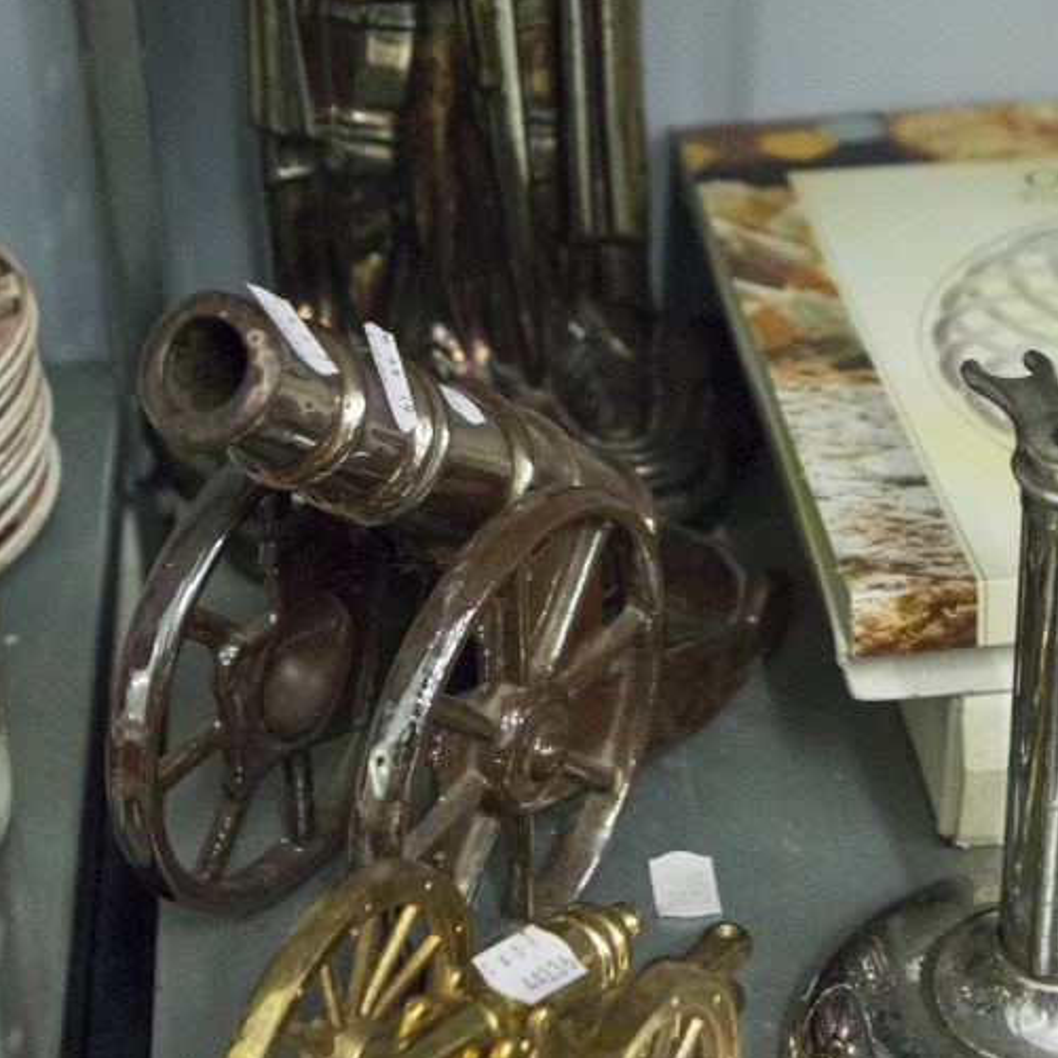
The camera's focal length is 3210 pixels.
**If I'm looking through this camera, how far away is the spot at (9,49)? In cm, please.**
115.3 cm

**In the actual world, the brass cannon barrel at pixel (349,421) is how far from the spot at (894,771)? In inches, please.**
9.9 in

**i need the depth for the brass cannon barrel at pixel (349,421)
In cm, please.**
86.9 cm

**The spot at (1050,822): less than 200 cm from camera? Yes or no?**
Yes

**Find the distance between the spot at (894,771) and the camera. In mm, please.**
1018 mm

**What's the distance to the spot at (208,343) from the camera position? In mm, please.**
873 mm

